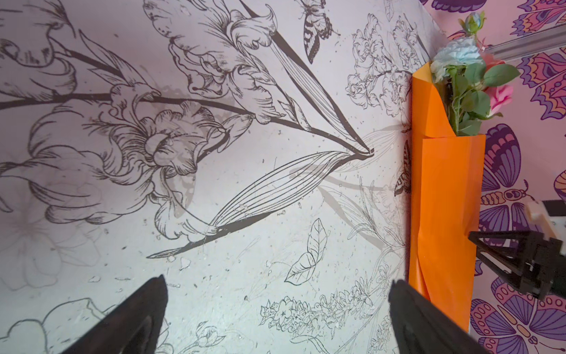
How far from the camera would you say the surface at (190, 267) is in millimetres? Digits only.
160

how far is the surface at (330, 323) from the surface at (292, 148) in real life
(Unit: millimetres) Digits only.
181

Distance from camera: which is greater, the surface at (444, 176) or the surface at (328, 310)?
surface at (444, 176)

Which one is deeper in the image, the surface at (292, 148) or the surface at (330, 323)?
surface at (330, 323)

